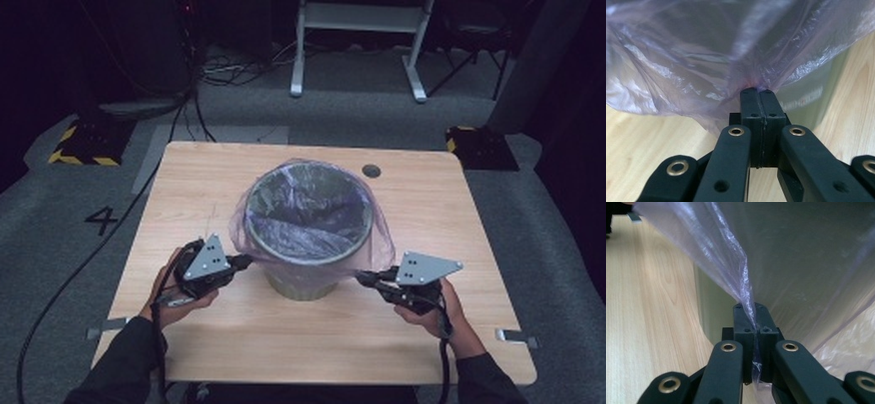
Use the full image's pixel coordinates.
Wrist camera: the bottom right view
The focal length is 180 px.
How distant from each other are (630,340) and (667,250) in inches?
8.10

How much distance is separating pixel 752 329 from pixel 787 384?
0.089ft

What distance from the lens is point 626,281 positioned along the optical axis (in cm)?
27.2

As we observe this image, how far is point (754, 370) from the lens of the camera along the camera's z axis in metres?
0.081

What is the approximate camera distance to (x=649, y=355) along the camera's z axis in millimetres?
198

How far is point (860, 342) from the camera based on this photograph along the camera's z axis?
27.6 centimetres

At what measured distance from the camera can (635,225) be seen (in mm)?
397

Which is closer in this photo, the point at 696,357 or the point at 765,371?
the point at 765,371

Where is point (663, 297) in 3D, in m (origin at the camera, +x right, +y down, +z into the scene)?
(-0.112, -0.008, 0.262)

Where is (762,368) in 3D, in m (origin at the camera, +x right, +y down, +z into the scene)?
(0.010, 0.029, 0.080)

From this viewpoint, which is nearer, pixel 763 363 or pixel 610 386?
pixel 763 363

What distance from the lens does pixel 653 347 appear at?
20.5 cm

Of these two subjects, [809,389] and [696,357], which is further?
[696,357]

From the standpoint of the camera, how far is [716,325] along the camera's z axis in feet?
0.607

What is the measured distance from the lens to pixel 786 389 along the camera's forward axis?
0.067 metres

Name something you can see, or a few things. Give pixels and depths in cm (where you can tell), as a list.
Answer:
- bin wall [717,306]
- bag [739,281]: 10.2 cm

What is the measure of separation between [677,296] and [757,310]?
0.199 meters

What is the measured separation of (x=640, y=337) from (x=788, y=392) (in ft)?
0.652
